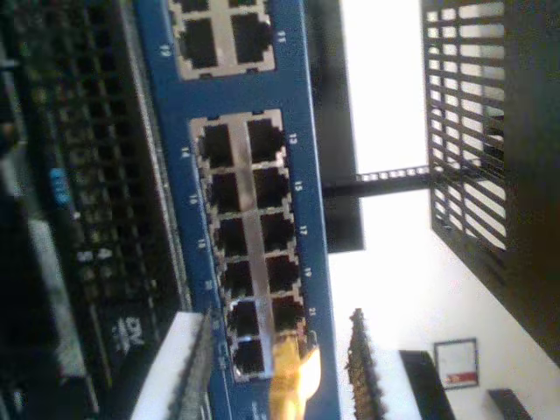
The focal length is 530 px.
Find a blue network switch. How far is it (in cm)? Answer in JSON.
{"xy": [226, 60], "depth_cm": 14.4}
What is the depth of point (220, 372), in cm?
17.2
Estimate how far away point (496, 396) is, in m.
2.16
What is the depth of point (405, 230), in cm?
202.1
